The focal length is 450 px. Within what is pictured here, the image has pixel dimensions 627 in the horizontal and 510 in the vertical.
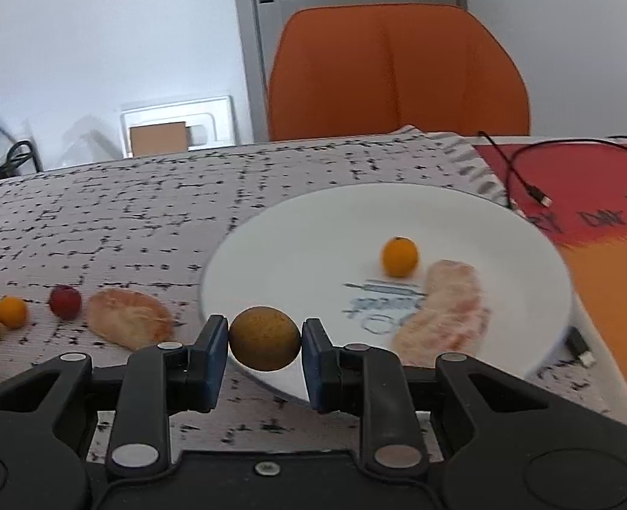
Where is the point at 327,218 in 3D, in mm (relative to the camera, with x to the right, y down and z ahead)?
(10, -26, 319)

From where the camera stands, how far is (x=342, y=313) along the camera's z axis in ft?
0.874

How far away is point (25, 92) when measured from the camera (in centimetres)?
159.5

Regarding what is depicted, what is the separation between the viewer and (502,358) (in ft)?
0.664

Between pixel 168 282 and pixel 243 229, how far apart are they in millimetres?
70

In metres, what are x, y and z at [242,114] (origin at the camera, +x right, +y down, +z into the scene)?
(-0.282, -0.562, 1.720)

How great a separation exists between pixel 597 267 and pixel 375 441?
12.27 inches

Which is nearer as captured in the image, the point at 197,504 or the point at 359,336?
the point at 197,504

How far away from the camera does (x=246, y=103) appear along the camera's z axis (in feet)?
5.550

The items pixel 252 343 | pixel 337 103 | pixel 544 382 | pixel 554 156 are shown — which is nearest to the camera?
pixel 252 343

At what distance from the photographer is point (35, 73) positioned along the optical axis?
61.32 inches

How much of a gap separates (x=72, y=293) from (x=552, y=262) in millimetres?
306

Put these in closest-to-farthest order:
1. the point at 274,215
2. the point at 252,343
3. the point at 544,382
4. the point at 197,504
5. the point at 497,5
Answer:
the point at 197,504 → the point at 252,343 → the point at 544,382 → the point at 274,215 → the point at 497,5

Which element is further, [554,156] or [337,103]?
[337,103]

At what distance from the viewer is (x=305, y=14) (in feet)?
2.342

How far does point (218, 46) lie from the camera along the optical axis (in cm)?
157.4

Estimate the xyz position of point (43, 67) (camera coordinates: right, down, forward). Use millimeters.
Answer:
(-1150, -794, 1546)

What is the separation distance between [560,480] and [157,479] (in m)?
0.055

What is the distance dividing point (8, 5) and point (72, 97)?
1.804ft

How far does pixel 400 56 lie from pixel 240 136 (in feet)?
3.650

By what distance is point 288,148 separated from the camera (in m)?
0.523

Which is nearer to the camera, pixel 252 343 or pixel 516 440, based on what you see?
pixel 516 440

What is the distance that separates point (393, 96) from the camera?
2.556ft
